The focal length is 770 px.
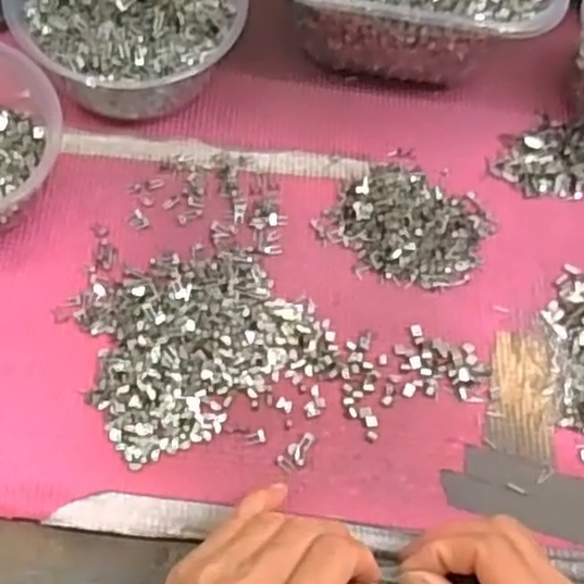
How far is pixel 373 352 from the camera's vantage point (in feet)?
1.392

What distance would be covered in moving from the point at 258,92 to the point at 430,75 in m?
0.107

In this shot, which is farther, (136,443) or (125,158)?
(125,158)

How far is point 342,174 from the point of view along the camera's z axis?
18.92 inches

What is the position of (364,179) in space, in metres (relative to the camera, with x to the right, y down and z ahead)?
(0.043, -0.066, 0.476)

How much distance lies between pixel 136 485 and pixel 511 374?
0.695ft

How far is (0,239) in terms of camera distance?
0.432 metres

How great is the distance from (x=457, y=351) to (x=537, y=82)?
21.2cm

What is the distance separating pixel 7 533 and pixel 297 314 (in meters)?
0.191

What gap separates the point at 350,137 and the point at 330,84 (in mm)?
43

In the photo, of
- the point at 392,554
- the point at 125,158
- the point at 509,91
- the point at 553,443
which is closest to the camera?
the point at 392,554

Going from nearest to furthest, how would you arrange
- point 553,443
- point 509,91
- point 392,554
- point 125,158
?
point 392,554, point 553,443, point 125,158, point 509,91

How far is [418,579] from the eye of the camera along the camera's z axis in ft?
1.089

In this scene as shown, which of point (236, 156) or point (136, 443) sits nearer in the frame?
point (136, 443)

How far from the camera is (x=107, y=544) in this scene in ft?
1.207

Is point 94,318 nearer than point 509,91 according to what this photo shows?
Yes

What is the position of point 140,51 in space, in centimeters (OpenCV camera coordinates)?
(-8.7, -13.5, 44.6)

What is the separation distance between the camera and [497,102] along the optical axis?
20.57 inches

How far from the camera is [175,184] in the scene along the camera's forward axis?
0.462 m

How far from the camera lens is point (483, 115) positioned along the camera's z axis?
51.5 cm

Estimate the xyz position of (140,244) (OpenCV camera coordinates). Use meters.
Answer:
(-0.087, -0.027, 0.441)

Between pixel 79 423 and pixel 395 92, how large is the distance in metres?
0.291

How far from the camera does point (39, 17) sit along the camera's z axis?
0.453 metres
